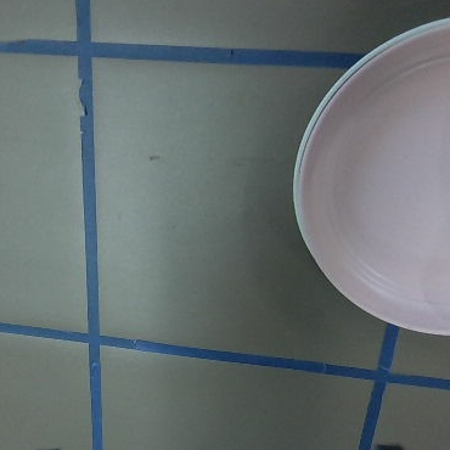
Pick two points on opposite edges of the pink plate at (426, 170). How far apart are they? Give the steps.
Real size ≈ 19.8 cm
Edge pixels: (425, 26), (425, 331)
Apparent size = 331 − 26 = 305 px
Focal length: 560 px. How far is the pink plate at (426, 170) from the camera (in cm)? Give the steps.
Depth = focal length × real size / apparent size = 560 × 19.8 / 305 = 36.4 cm
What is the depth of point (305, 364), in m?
0.467
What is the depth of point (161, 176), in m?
0.421
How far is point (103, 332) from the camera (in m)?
0.490
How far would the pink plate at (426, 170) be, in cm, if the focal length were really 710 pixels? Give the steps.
Depth = focal length × real size / apparent size = 710 × 19.8 / 305 = 46.1 cm
